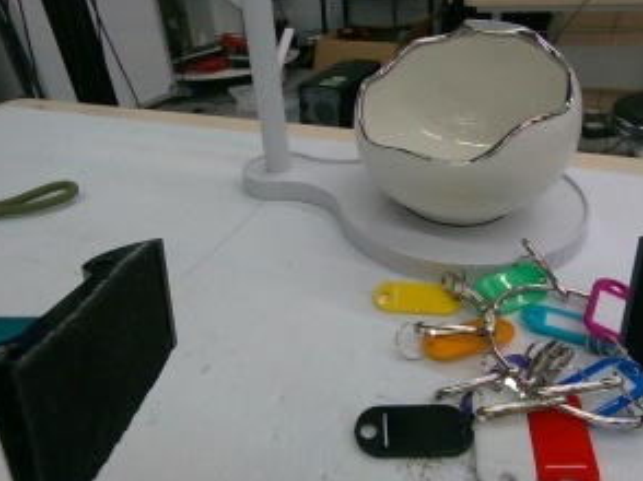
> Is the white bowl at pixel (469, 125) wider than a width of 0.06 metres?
Yes
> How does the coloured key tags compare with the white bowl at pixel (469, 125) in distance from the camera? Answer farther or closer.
Closer
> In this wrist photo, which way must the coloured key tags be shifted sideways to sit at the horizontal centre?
Left
